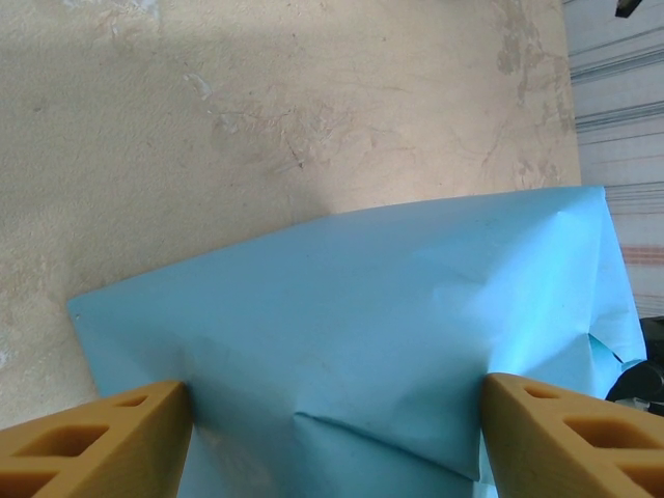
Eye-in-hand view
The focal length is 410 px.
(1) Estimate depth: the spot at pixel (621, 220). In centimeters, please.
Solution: It's about 64.6 centimeters away.
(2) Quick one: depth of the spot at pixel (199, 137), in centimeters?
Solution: Roughly 20.0 centimeters.
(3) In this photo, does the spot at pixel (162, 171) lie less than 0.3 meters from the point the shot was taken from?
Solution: Yes.
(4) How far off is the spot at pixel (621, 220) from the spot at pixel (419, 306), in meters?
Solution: The distance is about 0.718 meters.
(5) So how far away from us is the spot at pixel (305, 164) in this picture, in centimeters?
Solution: The spot at pixel (305, 164) sits about 24.5 centimeters away.
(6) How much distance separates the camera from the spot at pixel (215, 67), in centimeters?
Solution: I'd say 20.5 centimeters.
